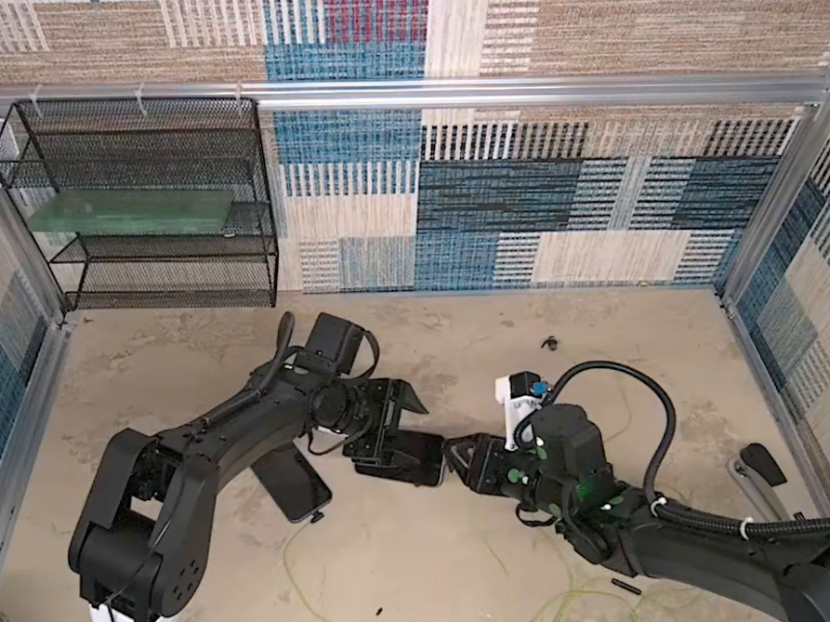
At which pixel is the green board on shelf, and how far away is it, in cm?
(62, 214), 104.1 cm
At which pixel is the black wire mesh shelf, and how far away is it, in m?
(148, 199), 1.093 m
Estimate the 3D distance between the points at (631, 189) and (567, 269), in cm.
18.2
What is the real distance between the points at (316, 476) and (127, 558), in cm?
47.9
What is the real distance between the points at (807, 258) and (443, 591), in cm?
74.3
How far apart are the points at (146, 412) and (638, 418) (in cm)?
75.6
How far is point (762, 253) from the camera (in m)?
1.18
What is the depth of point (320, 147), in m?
1.06
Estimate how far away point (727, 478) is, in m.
1.00
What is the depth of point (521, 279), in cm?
126.5
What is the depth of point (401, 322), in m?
1.21
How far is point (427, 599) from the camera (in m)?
0.90
